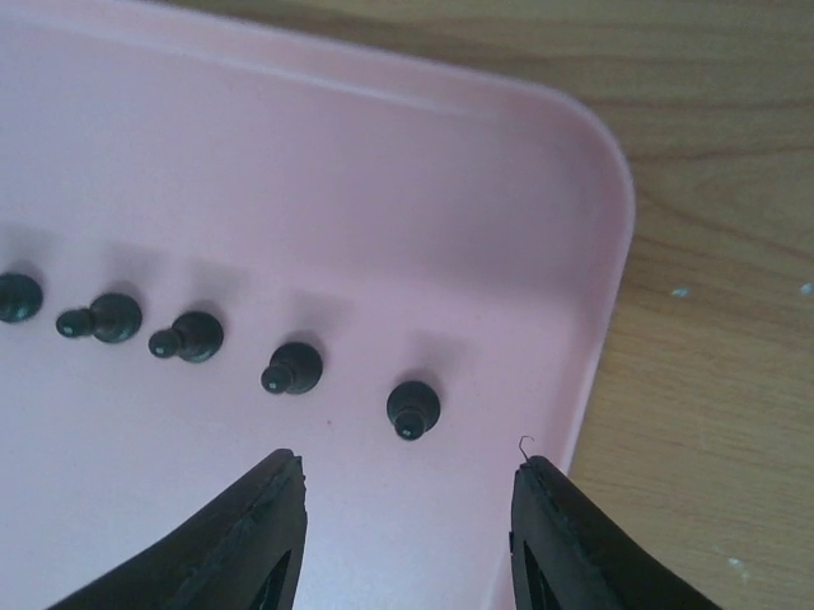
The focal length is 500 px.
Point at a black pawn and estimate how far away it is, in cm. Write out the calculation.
Position in the image: (193, 337)
Edges: (174, 321), (201, 361)
Size in pixels = √((201 - 174)² + (361 - 321)²) = 48 px
True size ≈ 1.4 cm
Depth = focal length · true size / size in pixels = 500 · 1.4 / 48 = 14.6 cm
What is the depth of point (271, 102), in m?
0.148
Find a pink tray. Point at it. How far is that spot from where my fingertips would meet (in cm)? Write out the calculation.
Where the fingertips would meet: at (413, 480), depth ≈ 9.5 cm
Pink tray: at (425, 216), depth ≈ 14.7 cm
Ahead = object depth - fingertip depth = 14.7 - 9.5 = 5.2 cm
Right of the fingertips ≈ 0.4 cm
Down from the fingertips ≈ -6.0 cm
Total distance = √(ahead² + right² + down²) = √(5.2² + 0.4² + (-6.0)²) = 7.9 cm
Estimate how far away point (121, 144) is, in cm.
15.2
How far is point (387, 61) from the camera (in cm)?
13.9
